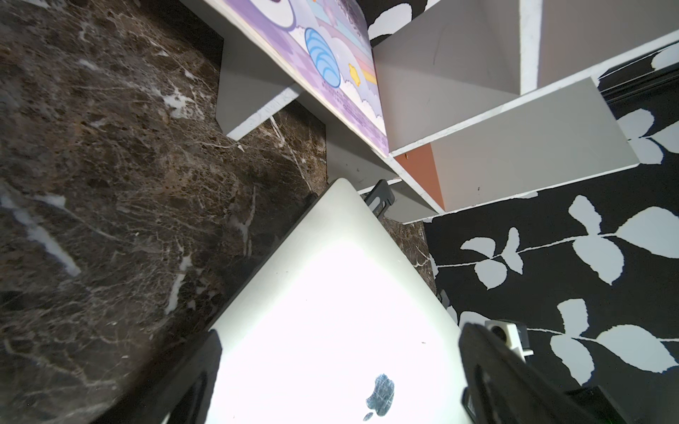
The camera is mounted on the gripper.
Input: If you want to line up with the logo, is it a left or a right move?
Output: right
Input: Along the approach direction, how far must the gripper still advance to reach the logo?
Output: 46 millimetres
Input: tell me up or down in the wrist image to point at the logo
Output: down
